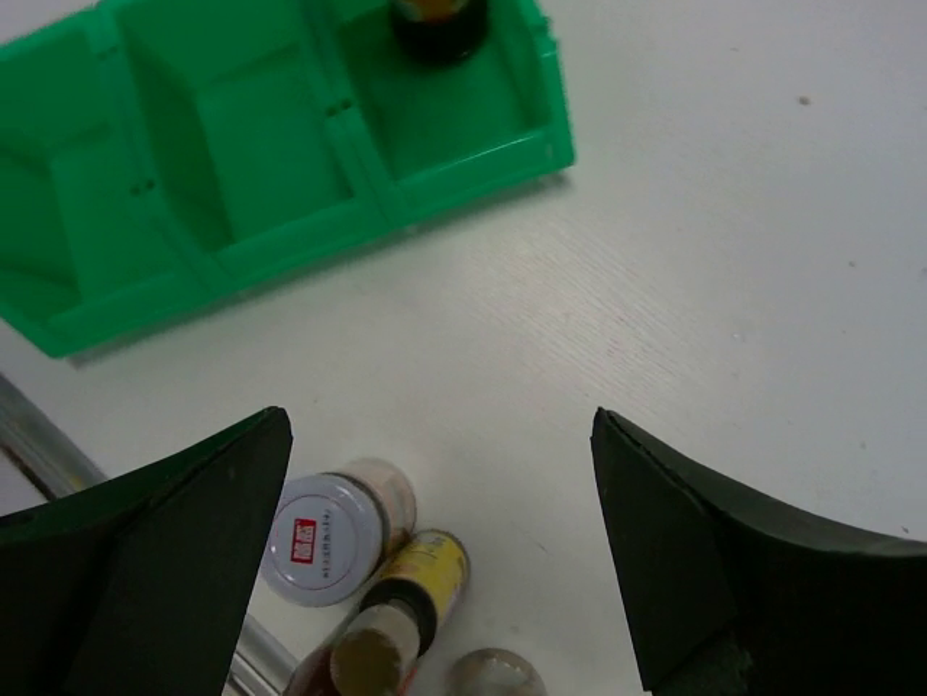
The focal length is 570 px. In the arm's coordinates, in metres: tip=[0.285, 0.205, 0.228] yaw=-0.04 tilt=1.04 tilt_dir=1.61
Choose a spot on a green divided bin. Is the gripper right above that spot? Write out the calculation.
Green divided bin: at (200, 148)
Spot straight below the gripper: (498, 433)
Error right in the image ≈ -0.202 m
Error up in the image ≈ 0.193 m
Image right, in the arm's axes = (cos(yaw), sin(yaw)) = (cos(-0.04), sin(-0.04)) = (0.999, -0.040)
Image up, in the arm's axes = (-sin(yaw), cos(yaw)) = (0.040, 0.999)
Move = error right × image right + error up × image up = -0.202 × (0.999, -0.040) + 0.193 × (0.040, 0.999) = (-0.194, 0.201) m
Target = tip + move = (0.285, 0.205) + (-0.194, 0.201) = (0.091, 0.406) m
Distance to move = √((-0.194)² + 0.201²) = 0.279 m
Lined up (within 0.02 m)? 0.279 ≥ 0.02, so no
